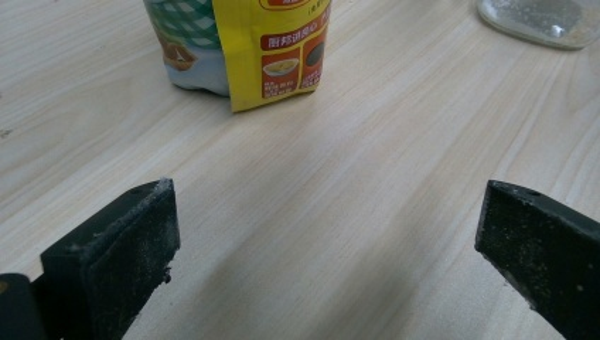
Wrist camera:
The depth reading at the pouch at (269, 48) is 11.7 cm.
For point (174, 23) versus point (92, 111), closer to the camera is point (174, 23).
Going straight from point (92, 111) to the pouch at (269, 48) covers 9.9 cm.
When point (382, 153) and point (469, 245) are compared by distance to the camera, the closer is point (469, 245).
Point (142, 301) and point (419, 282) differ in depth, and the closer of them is point (142, 301).
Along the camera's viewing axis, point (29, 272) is 11.3 cm out.
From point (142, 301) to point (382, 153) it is 11.3 cm.
